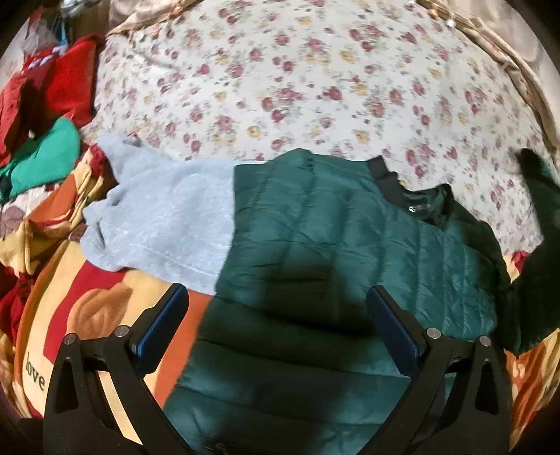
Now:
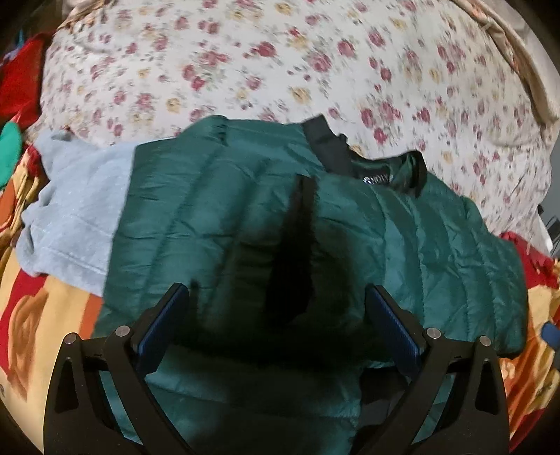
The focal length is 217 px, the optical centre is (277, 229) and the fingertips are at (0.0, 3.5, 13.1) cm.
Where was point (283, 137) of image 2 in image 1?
[356, 173]
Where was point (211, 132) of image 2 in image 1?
[303, 163]
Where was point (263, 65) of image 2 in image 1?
[333, 107]
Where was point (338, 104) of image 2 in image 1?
[390, 145]
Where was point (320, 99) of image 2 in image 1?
[376, 140]
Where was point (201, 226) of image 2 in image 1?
[315, 237]
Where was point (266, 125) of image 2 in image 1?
[342, 161]
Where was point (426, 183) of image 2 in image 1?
[453, 211]
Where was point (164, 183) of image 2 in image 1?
[277, 201]
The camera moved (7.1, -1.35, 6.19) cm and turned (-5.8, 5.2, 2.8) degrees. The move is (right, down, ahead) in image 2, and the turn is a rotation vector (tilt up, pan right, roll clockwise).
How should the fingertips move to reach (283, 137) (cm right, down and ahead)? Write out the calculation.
In image 1: (356, 173)
Lens distortion: too large to triangulate
Depth by eye ≈ 20.6 cm
Right of the camera ≈ 0.6 cm
Down from the camera ≈ -9.3 cm
Offset = (right, down, depth) - fingertips = (0.6, -9.3, 20.6) - (0.0, 3.5, 13.1) = (0.6, -12.8, 7.5) cm
Is that point where the fingertips would close? no
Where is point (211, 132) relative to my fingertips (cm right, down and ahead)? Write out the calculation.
In image 1: (303, 163)
Lens distortion: too large to triangulate
Depth by eye ≈ 19.6 cm
Right of the camera ≈ -6.6 cm
Down from the camera ≈ -9.8 cm
Offset = (right, down, depth) - fingertips = (-6.6, -9.8, 19.6) - (0.0, 3.5, 13.1) = (-6.6, -13.3, 6.5) cm
Is that point where the fingertips would close? no
